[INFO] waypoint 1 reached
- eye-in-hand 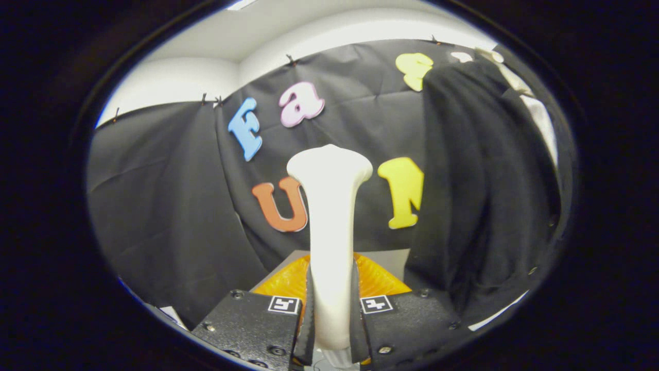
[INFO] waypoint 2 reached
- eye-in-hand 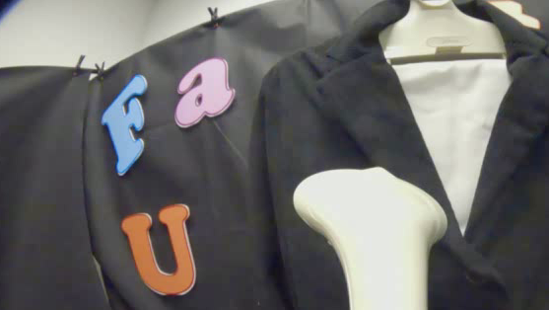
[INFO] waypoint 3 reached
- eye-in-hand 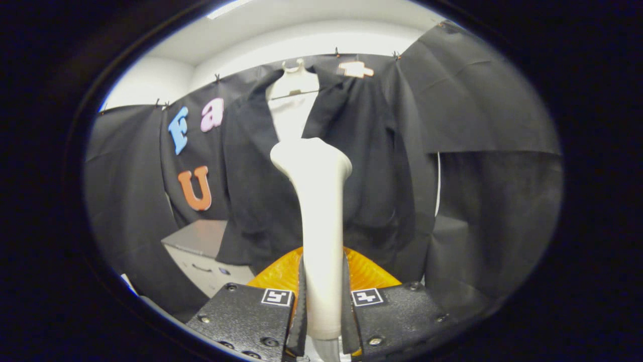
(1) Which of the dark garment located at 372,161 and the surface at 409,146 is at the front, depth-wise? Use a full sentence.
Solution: Comparing the dark garment located at 372,161 and the surface at 409,146, the smaller distance from the camera belongs to the dark garment located at 372,161.
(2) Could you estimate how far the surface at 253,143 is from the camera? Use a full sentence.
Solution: The surface at 253,143 is at a depth of 28.1 cm.
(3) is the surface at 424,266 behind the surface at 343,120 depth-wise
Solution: Yep
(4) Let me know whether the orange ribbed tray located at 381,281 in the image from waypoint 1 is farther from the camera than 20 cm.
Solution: Nope
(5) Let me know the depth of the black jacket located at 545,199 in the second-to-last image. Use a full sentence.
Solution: From the lens, the black jacket located at 545,199 in the second-to-last image is about 19.7 cm away.
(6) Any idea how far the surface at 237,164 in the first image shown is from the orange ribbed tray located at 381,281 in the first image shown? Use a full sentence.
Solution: The 3D distance between the surface at 237,164 in the first image shown and the orange ribbed tray located at 381,281 in the first image shown comes to 85.9 cm.
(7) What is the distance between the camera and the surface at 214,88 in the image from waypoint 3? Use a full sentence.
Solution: The distance between the lens and the surface at 214,88 in the image from waypoint 3 is 64.6 cm.
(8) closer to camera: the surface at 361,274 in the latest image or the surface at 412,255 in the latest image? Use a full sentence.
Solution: Comparing the surface at 361,274 in the latest image and the surface at 412,255 in the latest image, the smaller distance from the camera belongs to the surface at 361,274 in the latest image.
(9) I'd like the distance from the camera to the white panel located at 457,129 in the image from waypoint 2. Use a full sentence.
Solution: The white panel located at 457,129 in the image from waypoint 2 is at a depth of 25.8 cm.
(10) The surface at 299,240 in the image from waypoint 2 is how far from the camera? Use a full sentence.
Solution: The range from the camera to the surface at 299,240 in the image from waypoint 2 is 28.6 cm.
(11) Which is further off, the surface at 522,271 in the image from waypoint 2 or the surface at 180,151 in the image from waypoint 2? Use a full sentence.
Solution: Measured from the camera, the farther of the surface at 522,271 in the image from waypoint 2 and the surface at 180,151 in the image from waypoint 2 is the surface at 180,151 in the image from waypoint 2.
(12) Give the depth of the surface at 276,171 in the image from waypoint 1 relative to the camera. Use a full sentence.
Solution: The surface at 276,171 in the image from waypoint 1 lies at roughly 71.6 cm from the camera.
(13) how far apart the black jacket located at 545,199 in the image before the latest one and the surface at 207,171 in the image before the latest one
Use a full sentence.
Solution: The vector from the black jacket located at 545,199 in the image before the latest one to the surface at 207,171 in the image before the latest one has a length of 80.7 cm.
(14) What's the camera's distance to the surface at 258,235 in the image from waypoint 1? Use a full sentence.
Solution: Looking through the camera, the surface at 258,235 in the image from waypoint 1 is about 79.5 cm away.
